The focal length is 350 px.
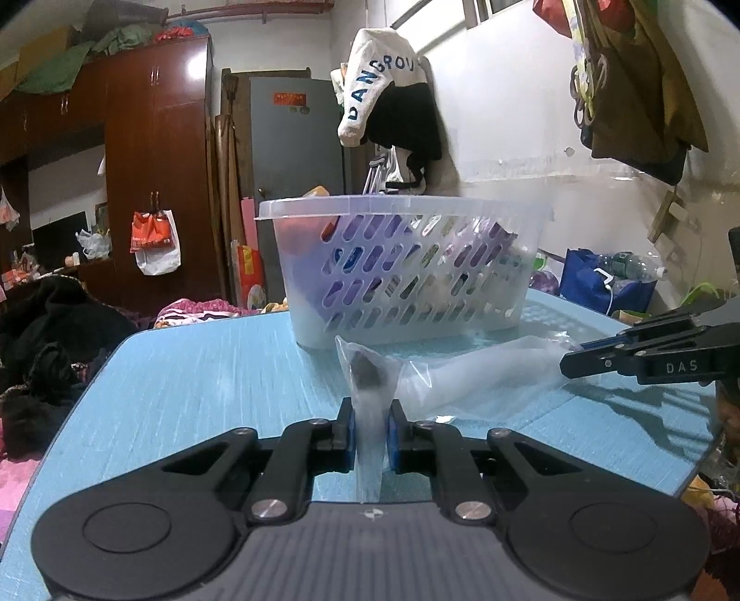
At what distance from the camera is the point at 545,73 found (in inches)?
29.75

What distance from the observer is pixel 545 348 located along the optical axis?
0.231 m

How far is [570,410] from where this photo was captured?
0.659 feet

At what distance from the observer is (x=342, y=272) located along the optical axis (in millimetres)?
275

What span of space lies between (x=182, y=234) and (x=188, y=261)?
7.98 inches

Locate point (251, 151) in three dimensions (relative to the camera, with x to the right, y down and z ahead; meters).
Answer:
(-0.926, -1.382, 2.324)

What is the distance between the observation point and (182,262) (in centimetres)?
212.6

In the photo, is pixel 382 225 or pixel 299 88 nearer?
pixel 382 225

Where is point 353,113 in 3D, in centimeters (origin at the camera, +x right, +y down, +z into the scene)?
(-6.6, -83.9, 115.8)

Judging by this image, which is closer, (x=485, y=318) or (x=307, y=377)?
(x=307, y=377)

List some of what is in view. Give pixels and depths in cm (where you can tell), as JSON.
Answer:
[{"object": "light blue table", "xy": [194, 388], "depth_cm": 24.0}, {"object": "long clear plastic bag", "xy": [467, 374]}, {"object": "white slotted basket", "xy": [407, 272], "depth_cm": 28.9}, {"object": "blue bag", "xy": [601, 286], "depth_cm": 66.6}]

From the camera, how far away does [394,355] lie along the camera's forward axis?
29.2cm

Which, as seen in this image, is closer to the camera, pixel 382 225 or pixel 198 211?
pixel 382 225

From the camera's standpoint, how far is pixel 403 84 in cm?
125.7

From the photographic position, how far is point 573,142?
76.5 centimetres

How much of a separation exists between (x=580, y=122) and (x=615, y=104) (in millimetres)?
166

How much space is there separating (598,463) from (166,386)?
0.307 m

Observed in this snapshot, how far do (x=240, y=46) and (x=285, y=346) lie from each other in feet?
10.653
